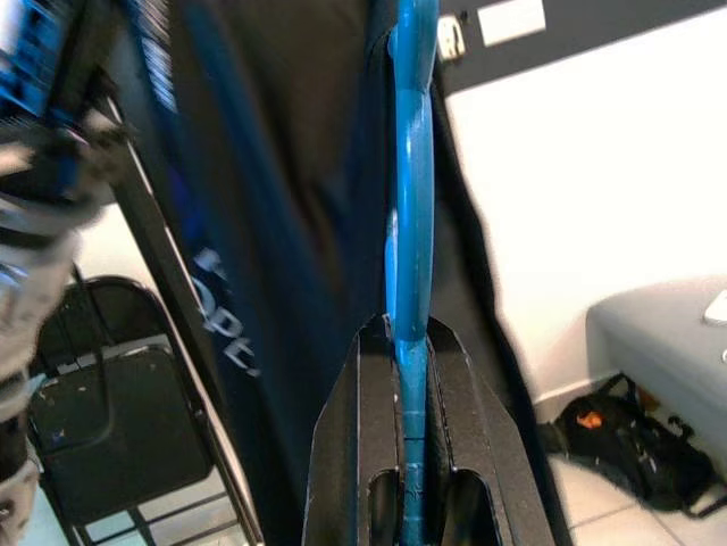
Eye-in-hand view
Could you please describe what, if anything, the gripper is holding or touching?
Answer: It is holding a smooth blue piece that looks like part of a plastic hanger.
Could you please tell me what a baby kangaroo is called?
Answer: A joey
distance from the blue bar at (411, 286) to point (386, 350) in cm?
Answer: Best guess: 1.2 cm.
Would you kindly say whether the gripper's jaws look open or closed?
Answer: The jaws look mostly closed.
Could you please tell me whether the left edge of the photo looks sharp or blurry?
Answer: Blurry
